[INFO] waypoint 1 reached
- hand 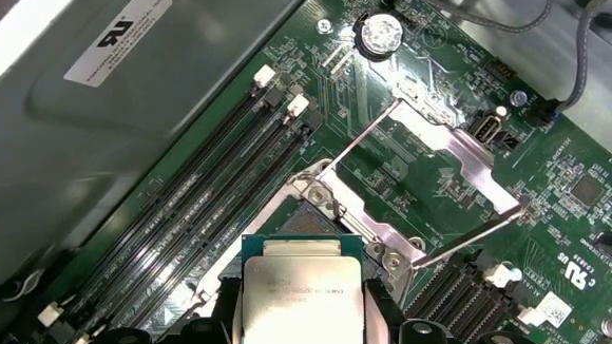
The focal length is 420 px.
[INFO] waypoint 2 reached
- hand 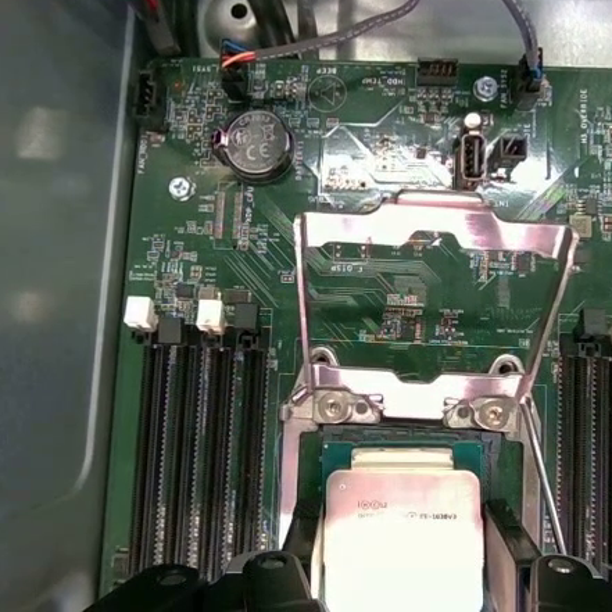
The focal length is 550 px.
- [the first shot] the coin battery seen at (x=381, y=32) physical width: 2.4 cm
